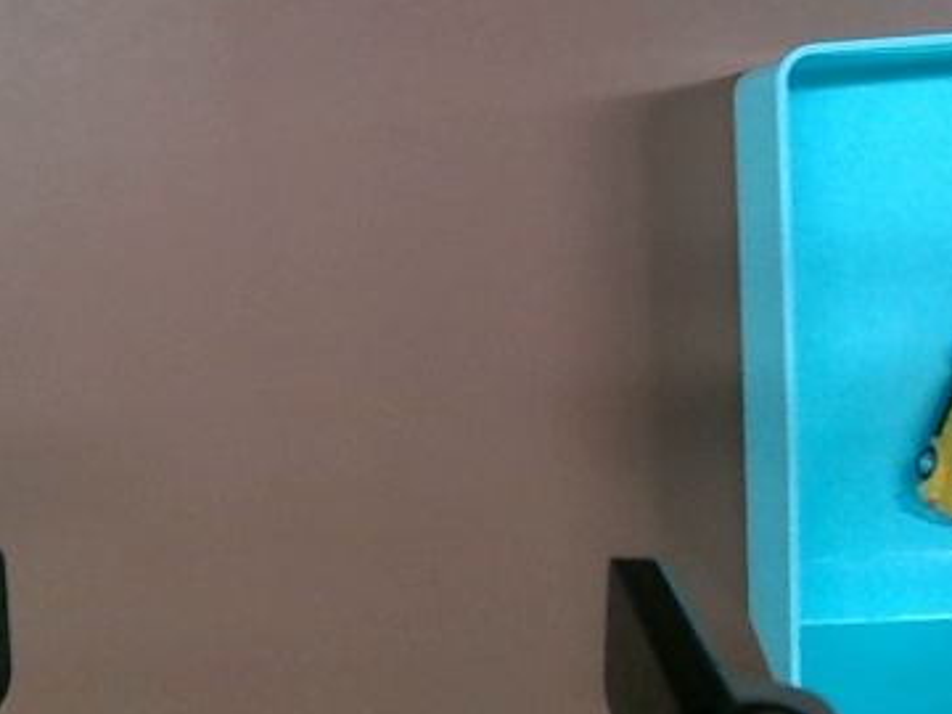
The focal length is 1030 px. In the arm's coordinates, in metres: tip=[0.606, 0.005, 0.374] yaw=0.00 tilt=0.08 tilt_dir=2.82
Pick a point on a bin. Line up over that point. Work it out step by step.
Bin: pixel (762, 339)
Spot straight below the gripper: (409, 256)
Offset right in the image ≈ 0.174 m
Offset up in the image ≈ -0.036 m
Image right, in the arm's axes = (cos(yaw), sin(yaw)) = (cos(0.00), sin(0.00)) = (1.000, 0.000)
Image up, in the arm's axes = (-sin(yaw), cos(yaw)) = (0.000, 1.000)
Move = offset right × image right + offset up × image up = 0.174 × (1.000, 0.000) + (-0.036) × (0.000, 1.000) = (0.174, -0.036) m
Target = tip + move = (0.606, 0.005) + (0.174, -0.036) = (0.780, -0.031) m
Length of the move = √(0.174² + (-0.036)²) = 0.178 m
Lined up to begin with (within 0.02 m)? 0.178 ≥ 0.02, so no
